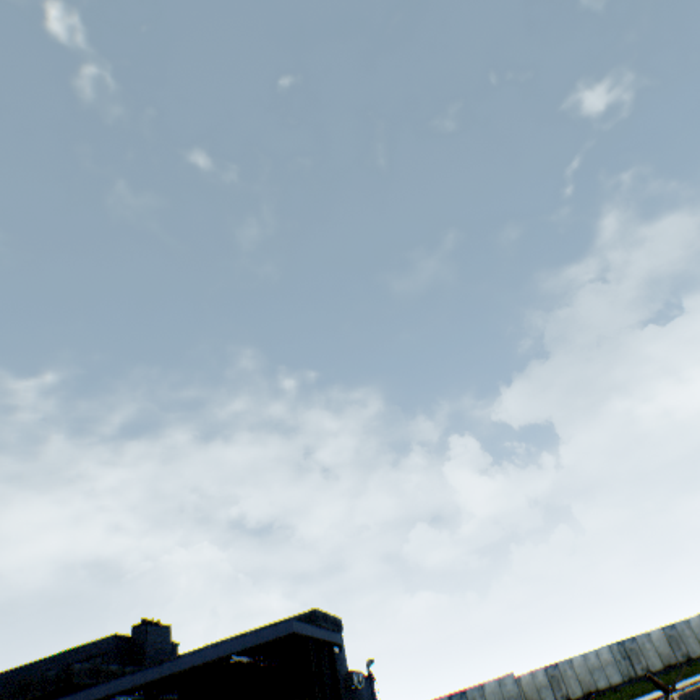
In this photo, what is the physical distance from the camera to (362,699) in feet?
82.8

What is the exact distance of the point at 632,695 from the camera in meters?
34.8

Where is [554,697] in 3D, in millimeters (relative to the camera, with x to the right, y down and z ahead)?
(18330, 29926, 44811)

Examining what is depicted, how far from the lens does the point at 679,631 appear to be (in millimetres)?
44183

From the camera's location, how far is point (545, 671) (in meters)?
45.9

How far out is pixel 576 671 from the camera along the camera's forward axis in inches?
1780

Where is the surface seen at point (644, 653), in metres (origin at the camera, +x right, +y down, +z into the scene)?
(26.32, 26.49, 44.26)

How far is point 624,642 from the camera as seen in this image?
4511cm

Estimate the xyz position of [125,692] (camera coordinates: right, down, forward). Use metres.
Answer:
(-7.50, 11.82, 19.75)

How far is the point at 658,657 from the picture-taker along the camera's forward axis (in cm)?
4380

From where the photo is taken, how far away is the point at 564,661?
150ft

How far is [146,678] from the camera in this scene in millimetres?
18293
